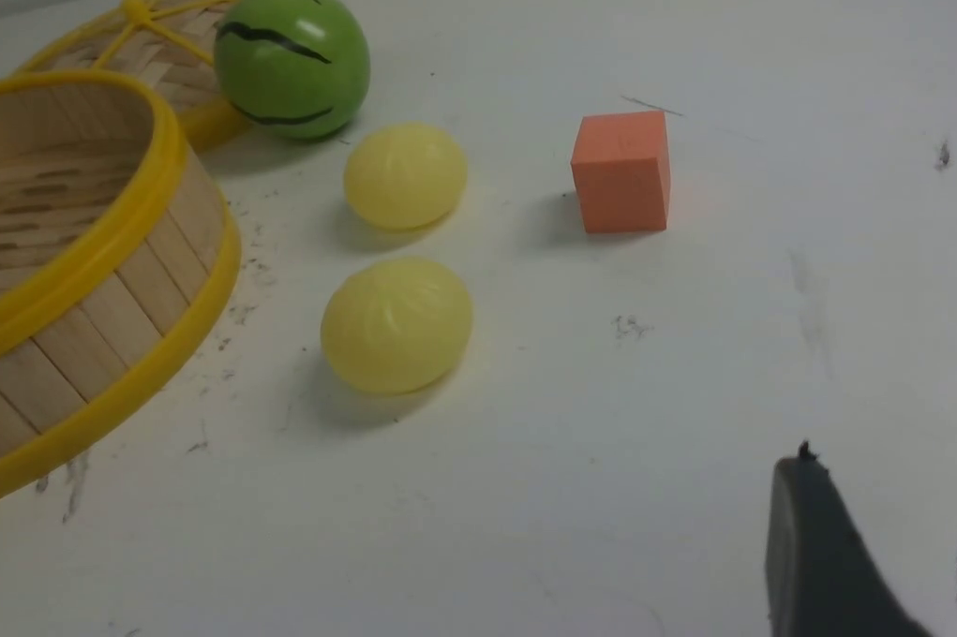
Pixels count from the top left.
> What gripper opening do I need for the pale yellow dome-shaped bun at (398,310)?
around 5cm
